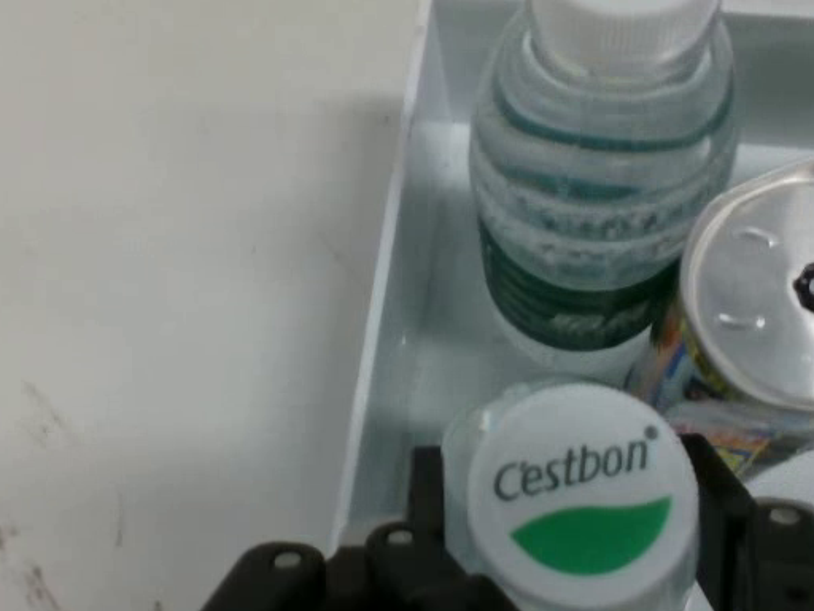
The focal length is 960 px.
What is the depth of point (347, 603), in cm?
14.1
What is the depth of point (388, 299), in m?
0.25
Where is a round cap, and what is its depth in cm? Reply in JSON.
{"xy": [598, 35], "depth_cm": 15.7}
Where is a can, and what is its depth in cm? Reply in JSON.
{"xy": [781, 338], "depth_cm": 18.1}
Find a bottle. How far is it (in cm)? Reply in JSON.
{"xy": [604, 131], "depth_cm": 17.9}
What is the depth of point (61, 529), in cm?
32.9
